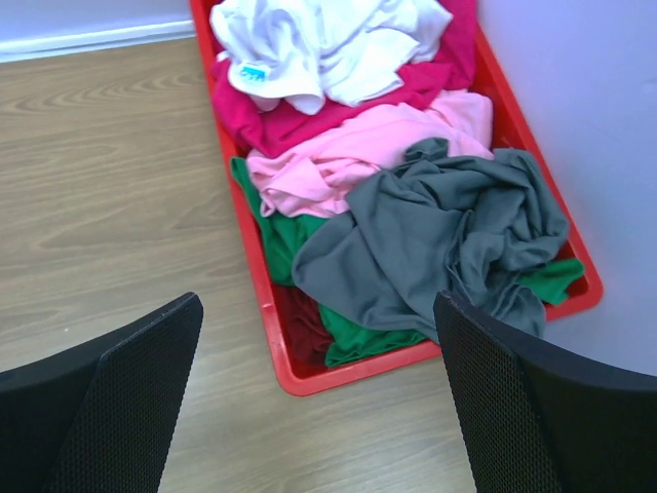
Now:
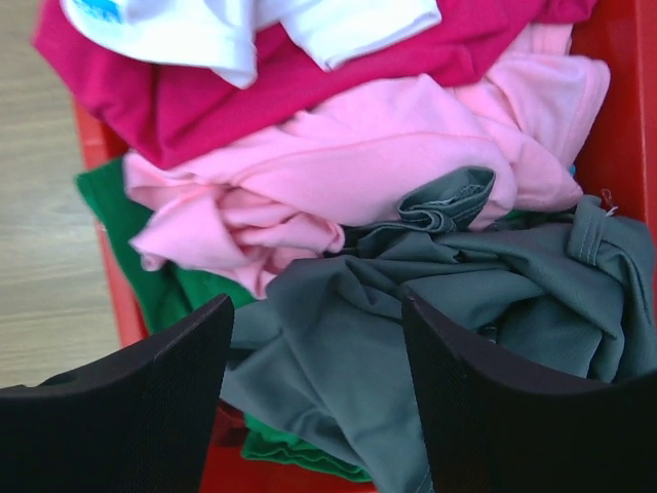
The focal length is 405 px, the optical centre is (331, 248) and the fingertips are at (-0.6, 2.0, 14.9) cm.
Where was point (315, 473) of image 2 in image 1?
[386, 353]
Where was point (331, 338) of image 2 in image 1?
[383, 219]
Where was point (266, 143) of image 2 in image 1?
[331, 133]
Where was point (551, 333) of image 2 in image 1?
[498, 196]
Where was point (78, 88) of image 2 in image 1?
[231, 120]
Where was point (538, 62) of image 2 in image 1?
[455, 97]
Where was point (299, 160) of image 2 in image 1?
[350, 137]
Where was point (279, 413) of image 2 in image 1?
[355, 301]
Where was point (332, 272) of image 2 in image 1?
[379, 180]
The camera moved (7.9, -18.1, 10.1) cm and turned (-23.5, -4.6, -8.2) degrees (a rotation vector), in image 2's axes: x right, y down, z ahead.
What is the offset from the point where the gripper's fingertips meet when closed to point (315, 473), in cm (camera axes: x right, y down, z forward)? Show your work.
Match in image 1: (386, 353)
Lens distortion: small
Without the rotation = (386, 353) rotated by (23.5, 4.6, 8.2) degrees = (415, 194)
Parallax in y = 194 - 473 = -279 px
Pixels from centre = 194 - 248 = -54 px
Depth = (focal length * move down - pixels from centre * move ahead) / parallax = (405 * (-18.1) - (-54) * 10.1) / (-279) = (-7330.5 - (-545.4)) / (-279) = -6785.1 / (-279) = 24.3 cm
Right of the camera: about -1.0 cm
Down from the camera: about 13.7 cm
Offset = (right, down, depth) - fingertips = (-1.0, 13.7, 24.3) - (-0.6, 2.0, 14.9) = (-0.4, 11.7, 9.4) cm
Between the fingers? no
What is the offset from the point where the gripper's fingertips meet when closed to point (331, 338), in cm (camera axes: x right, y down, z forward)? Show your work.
Match in image 1: (383, 219)
Lens distortion: small
Without the rotation = (383, 219) rotated by (23.5, 4.6, 8.2) degrees = (443, 47)
Parallax in y = 47 - 338 = -291 px
Pixels from centre = 47 - 248 = -201 px
Depth = (focal length * move down - pixels from centre * move ahead) / parallax = (405 * (-18.1) - (-201) * 10.1) / (-291) = (-7330.5 - (-2030.1)) / (-291) = -5300.4 / (-291) = 18.2 cm
Right of the camera = (x - centre x) * depth / focal length = (331 - 331) * 18.2 / 405 = 0.0 cm
Down from the camera = (y - centre y) * depth / focal length = (338 - 248) * 18.2 / 405 = 4.0 cm
Offset = (right, down, depth) - fingertips = (0.0, 4.0, 18.2) - (-0.6, 2.0, 14.9) = (0.6, 2.0, 3.3) cm
Between the fingers? no
